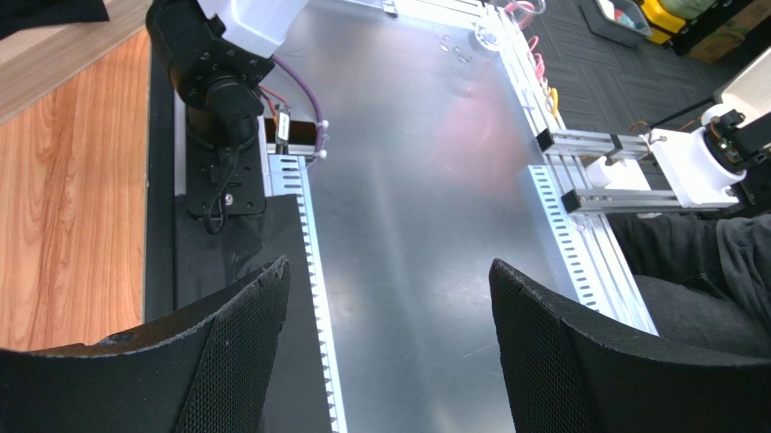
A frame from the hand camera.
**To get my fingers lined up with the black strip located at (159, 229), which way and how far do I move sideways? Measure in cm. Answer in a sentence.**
The lateral move that lines the hand up with the black strip located at (159, 229) is 20.9 centimetres left.

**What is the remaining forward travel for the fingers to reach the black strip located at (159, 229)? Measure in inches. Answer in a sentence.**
The approach depth from the fingertips to the black strip located at (159, 229) is about 5.3 inches.

